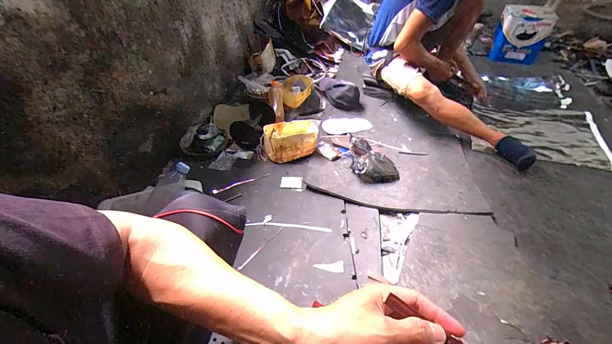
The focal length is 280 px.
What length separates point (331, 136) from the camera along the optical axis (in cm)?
118.7

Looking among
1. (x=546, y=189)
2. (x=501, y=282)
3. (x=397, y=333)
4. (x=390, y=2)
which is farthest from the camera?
(x=390, y=2)

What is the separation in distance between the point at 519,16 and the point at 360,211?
5.126 ft

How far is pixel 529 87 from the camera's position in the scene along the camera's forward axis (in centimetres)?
144.5

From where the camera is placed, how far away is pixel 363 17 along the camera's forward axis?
183.1 centimetres

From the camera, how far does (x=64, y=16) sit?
62.8cm

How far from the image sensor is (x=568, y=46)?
1742 mm

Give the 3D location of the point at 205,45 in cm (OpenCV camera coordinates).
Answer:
(-39.8, -50.0, 109.3)

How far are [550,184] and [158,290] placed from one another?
1.18 m

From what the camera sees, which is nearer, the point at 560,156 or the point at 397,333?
the point at 397,333

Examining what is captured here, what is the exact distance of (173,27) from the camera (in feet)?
3.09

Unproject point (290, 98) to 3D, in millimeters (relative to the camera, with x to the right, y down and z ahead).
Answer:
(-71, -343, 1293)

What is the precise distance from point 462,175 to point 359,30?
4.001 feet

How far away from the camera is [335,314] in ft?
0.84

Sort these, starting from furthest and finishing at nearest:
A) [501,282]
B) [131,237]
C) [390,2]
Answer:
[390,2]
[501,282]
[131,237]

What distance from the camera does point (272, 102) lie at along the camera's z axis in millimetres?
1294

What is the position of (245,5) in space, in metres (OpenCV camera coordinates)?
(-0.326, -0.903, 1.502)

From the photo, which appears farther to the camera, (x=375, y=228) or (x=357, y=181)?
(x=357, y=181)

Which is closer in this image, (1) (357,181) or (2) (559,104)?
(1) (357,181)

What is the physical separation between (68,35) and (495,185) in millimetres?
1248

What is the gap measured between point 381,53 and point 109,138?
3.921ft

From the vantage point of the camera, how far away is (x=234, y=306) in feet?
0.87

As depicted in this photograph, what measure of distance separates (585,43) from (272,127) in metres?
2.12
